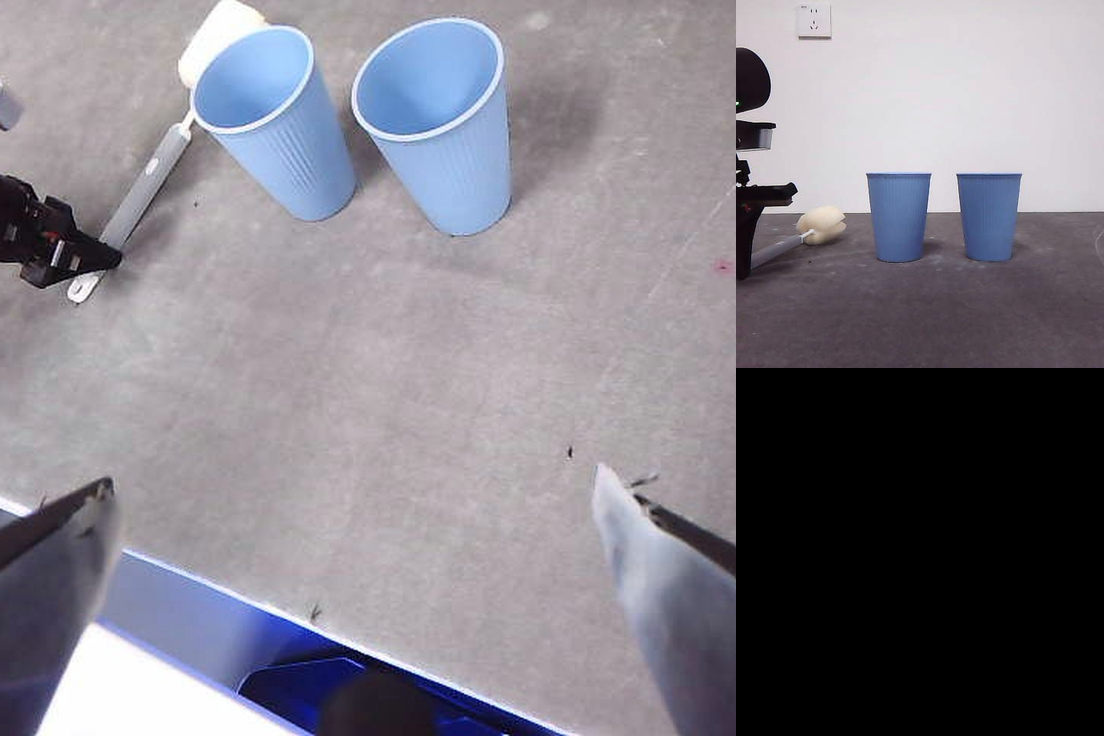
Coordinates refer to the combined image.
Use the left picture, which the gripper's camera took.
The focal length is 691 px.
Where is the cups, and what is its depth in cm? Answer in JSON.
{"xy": [274, 123], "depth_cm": 39.8}
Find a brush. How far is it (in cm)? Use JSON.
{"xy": [146, 189], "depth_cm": 56.3}
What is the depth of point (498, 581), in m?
0.352
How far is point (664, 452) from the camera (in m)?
0.349
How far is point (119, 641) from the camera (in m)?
0.417
